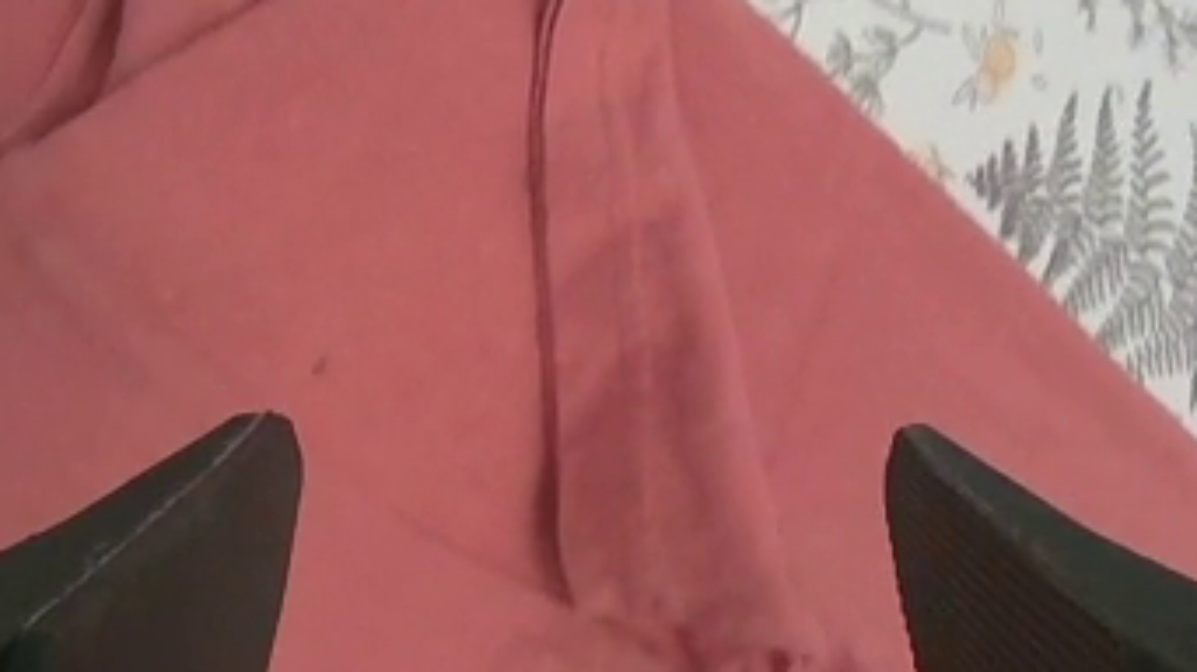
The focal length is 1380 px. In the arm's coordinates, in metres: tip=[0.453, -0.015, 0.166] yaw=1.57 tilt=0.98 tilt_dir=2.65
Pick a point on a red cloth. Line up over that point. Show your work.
Red cloth: at (344, 110)
Spot straight below the gripper: (166, 350)
Offset right in the picture: about 0.039 m
Offset up in the picture: about 0.048 m
Picture right, in the arm's axes = (cos(yaw), sin(yaw)) = (cos(1.57), sin(1.57)) = (0.001, 1.000)
Picture up, in the arm's axes = (-sin(yaw), cos(yaw)) = (-1.000, 0.001)
Move = offset right * picture right + offset up * picture up = 0.039 * (0.001, 1.000) + 0.048 * (-1.000, 0.001) = (-0.048, 0.039) m
Goal = tip + move = (0.453, -0.015) + (-0.048, 0.039) = (0.405, 0.024) m
Distance to move = sqrt((-0.048)^2 + 0.039^2) = 0.062 m
Lined up to begin with (within 0.02 m)? 0.062 >= 0.02, so no
